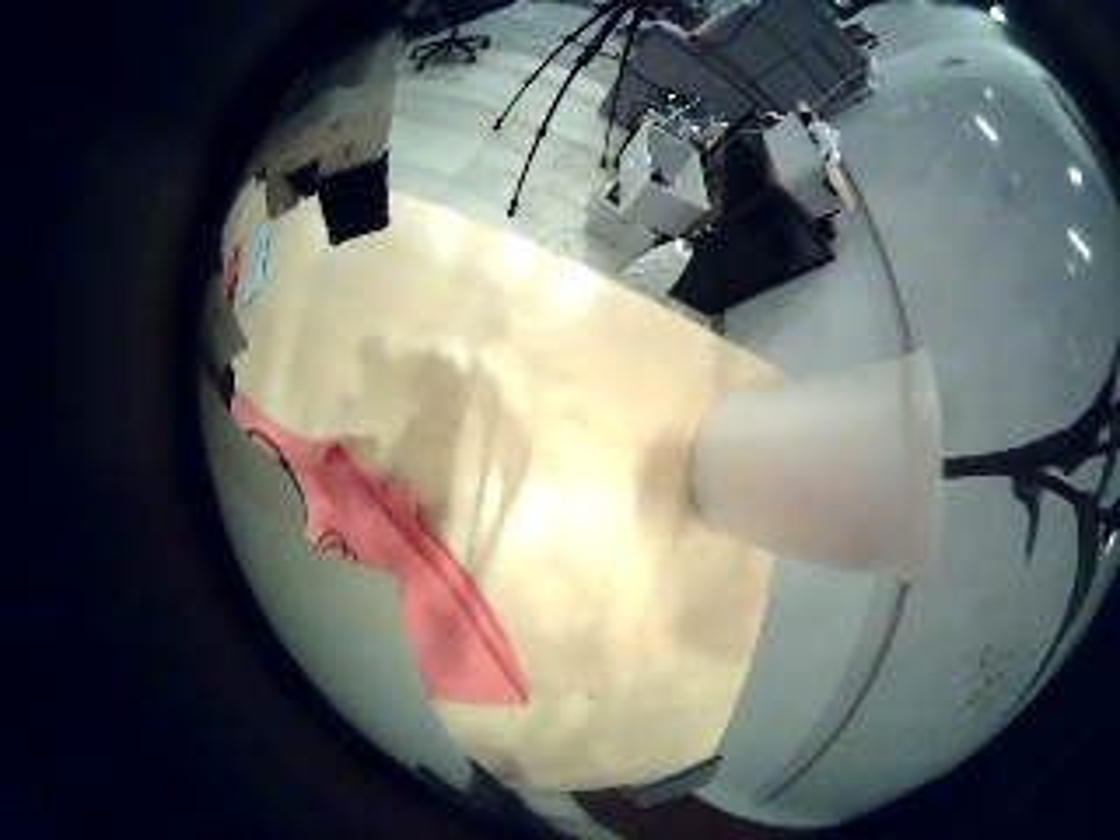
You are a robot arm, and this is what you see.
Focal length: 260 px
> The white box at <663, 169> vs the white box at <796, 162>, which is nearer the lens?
Pretty sure it's the white box at <796, 162>.
